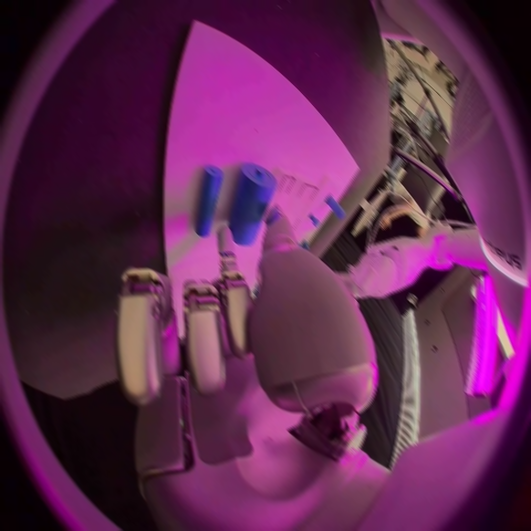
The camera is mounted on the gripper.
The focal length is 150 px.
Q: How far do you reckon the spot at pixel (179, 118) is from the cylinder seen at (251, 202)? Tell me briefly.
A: It comes to 2.8 inches.
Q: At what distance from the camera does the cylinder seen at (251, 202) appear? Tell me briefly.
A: About 4.5 inches.
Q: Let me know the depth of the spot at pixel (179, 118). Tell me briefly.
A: 2.5 inches or so.
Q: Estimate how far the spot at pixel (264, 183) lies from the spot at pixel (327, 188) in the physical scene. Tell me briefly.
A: Estimated: 7.5 inches.
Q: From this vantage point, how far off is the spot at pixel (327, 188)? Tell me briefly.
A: Estimated at 9.6 inches.
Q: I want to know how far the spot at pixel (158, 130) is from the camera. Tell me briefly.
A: 2.5 inches, roughly.
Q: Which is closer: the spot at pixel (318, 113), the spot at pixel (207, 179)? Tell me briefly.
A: The spot at pixel (207, 179), I think.
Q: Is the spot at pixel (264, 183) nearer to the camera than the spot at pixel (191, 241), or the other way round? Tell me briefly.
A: That's the spot at pixel (264, 183).
